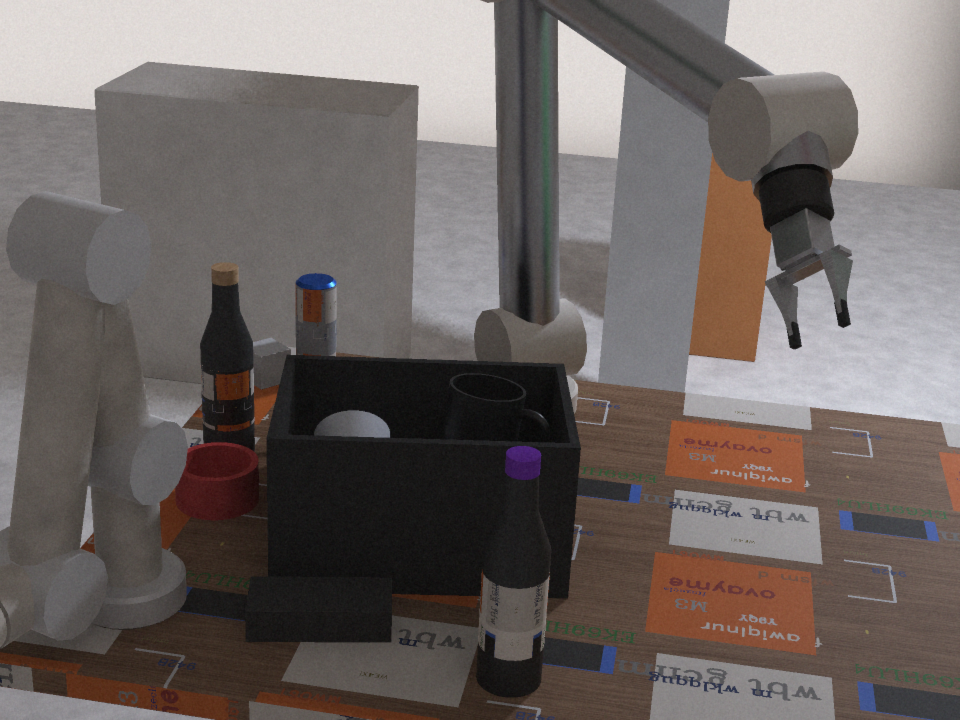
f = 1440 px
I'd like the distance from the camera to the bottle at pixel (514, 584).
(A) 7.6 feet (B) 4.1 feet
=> B
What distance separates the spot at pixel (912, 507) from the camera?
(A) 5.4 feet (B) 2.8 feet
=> A
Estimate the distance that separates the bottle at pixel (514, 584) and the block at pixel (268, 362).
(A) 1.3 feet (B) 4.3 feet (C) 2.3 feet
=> C
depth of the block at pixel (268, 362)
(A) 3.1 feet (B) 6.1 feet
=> B
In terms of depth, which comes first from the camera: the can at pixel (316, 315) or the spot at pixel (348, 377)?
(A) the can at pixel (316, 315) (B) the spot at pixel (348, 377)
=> B
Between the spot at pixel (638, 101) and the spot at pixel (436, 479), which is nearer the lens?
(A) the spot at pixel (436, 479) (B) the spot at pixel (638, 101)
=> A
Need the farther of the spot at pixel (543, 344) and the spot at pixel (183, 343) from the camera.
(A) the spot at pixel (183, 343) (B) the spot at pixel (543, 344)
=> A
